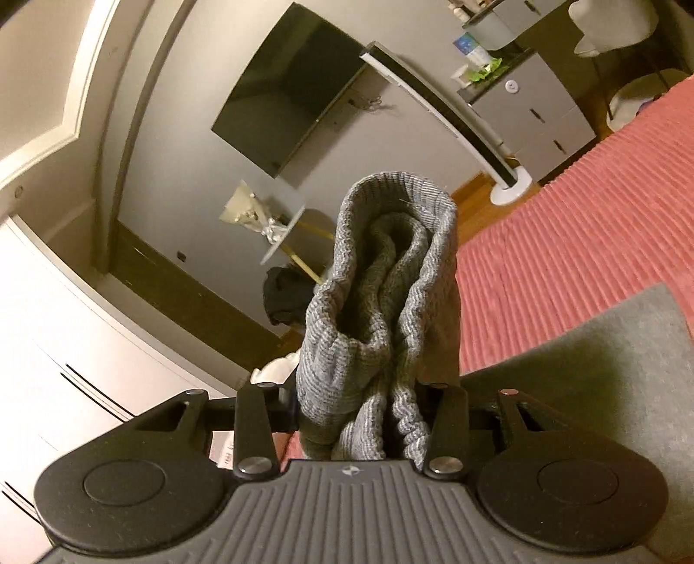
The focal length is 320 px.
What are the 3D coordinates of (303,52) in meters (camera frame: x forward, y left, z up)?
(1.319, 0.261, 1.268)

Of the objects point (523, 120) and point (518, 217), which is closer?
point (518, 217)

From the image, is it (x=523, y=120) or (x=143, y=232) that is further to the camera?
(x=143, y=232)

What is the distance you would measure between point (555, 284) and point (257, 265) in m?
2.33

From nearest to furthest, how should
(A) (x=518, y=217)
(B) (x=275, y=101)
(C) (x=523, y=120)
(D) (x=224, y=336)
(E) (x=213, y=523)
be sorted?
(E) (x=213, y=523), (A) (x=518, y=217), (C) (x=523, y=120), (B) (x=275, y=101), (D) (x=224, y=336)

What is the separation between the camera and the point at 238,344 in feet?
10.12

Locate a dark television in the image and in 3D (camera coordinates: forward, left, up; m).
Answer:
(286, 91), at (1.486, 0.365, 1.125)

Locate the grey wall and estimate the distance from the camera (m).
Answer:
[182, 143], 1.851 m

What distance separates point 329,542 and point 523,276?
1.629 feet

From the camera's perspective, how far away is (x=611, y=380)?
0.797 ft

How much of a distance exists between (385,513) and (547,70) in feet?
4.77

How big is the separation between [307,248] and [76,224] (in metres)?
2.31

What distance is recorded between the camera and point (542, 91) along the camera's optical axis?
94.6 cm

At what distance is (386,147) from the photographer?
169.4 cm

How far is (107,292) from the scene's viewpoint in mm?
2816

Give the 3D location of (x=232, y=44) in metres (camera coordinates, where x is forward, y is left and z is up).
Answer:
(1.340, 0.691, 1.441)

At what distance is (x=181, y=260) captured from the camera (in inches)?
103.55

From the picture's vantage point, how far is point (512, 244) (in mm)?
512

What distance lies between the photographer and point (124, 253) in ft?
8.79
